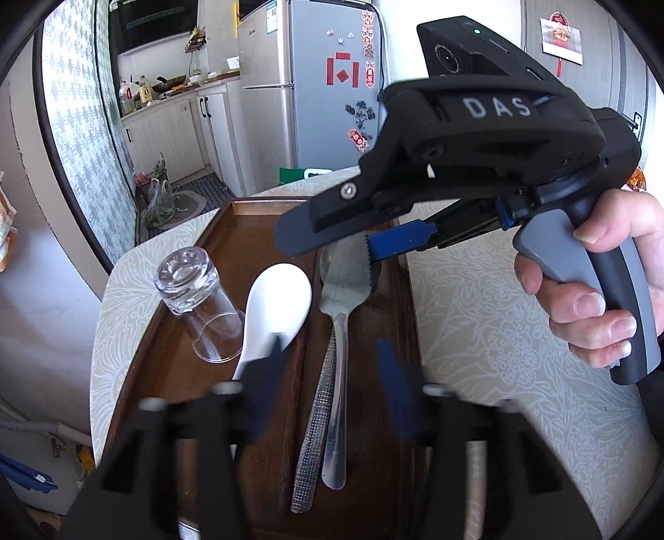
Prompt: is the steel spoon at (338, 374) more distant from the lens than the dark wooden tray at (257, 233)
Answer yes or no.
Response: No

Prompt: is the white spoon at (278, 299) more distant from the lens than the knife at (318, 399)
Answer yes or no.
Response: Yes

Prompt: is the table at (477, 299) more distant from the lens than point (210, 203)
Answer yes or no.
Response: No

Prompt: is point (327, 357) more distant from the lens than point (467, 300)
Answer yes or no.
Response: No

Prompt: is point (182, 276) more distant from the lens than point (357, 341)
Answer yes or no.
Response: No

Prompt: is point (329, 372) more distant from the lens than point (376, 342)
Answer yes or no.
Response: No

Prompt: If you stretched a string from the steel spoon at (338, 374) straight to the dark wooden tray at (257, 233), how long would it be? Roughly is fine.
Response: About 6 inches

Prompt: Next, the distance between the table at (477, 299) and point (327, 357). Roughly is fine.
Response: About 5 inches

